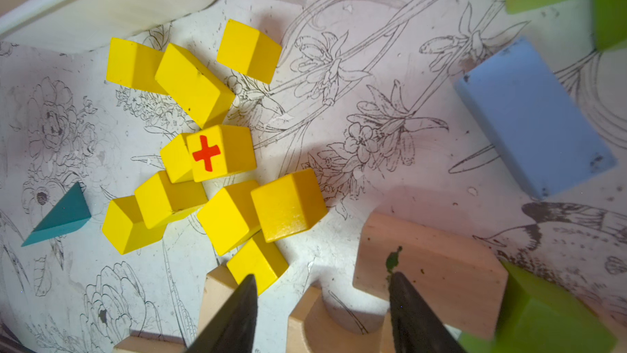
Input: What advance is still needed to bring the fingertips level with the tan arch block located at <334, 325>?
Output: 2.4 cm ahead.
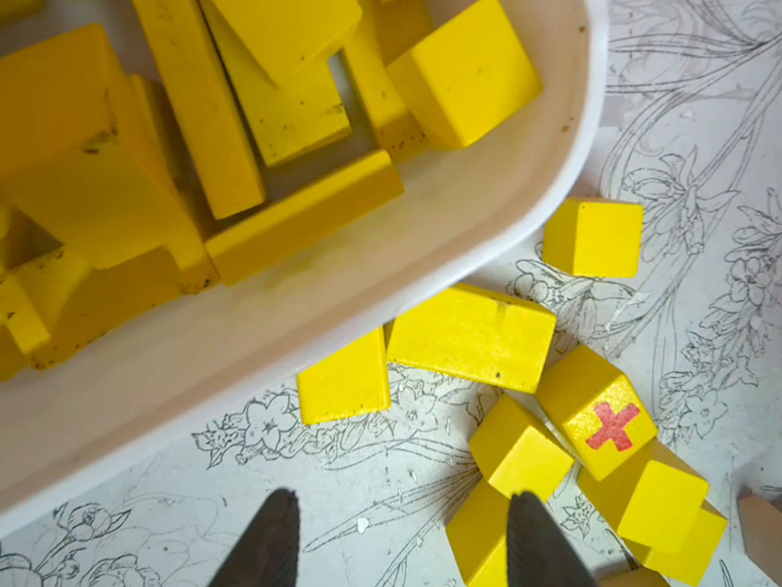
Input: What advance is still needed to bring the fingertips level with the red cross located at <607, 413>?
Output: 7.8 cm ahead.
